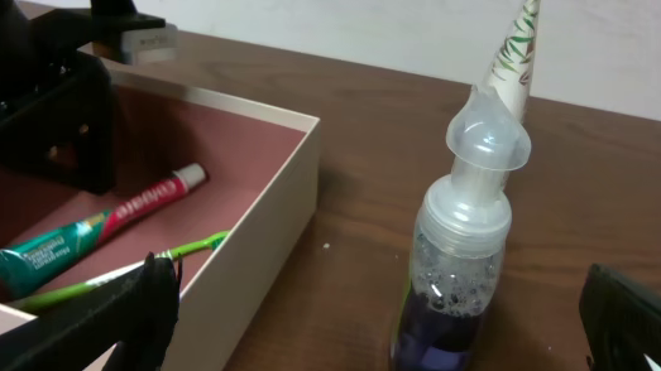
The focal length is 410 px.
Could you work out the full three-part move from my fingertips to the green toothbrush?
Should be 211 mm to the left, 124 mm down and 116 mm forward.
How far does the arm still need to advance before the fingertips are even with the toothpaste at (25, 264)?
Looks like 130 mm.
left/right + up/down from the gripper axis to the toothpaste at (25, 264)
Aligning the claw with the toothpaste at (25, 264) in the end effector's frame takes 225 mm to the left and 106 mm down.
